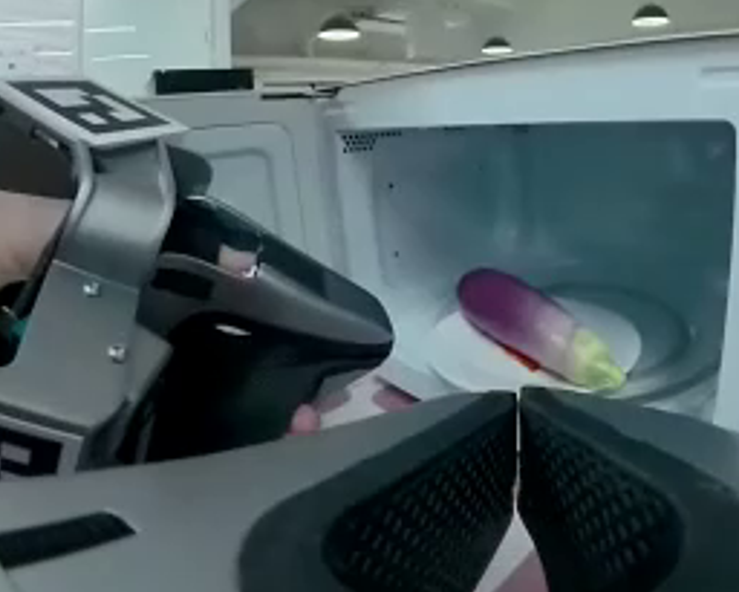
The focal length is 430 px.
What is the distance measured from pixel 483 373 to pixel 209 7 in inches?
139.25

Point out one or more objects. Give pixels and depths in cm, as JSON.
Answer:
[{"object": "white plate", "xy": [474, 359], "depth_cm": 31.1}, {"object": "purple eggplant", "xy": [535, 319], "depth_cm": 29.0}]

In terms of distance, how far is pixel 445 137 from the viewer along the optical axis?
0.397 metres

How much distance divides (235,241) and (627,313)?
0.310 m

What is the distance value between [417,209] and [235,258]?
271 mm

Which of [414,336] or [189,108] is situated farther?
[414,336]

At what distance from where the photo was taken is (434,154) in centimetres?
40.1

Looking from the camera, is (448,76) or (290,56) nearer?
(448,76)

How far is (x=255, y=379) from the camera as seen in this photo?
0.189 metres

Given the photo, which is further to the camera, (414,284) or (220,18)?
(220,18)

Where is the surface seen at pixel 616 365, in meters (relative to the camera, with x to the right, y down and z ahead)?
(0.158, 0.054, 0.265)

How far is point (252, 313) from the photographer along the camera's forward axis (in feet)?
0.568

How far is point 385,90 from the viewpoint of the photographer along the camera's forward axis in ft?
0.863

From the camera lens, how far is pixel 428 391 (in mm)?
326

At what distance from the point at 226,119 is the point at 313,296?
178 millimetres

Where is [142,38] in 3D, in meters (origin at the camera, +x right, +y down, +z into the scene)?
(-1.714, -1.643, 2.767)

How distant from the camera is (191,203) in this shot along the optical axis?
6.68 inches

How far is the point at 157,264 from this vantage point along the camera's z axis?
154 mm
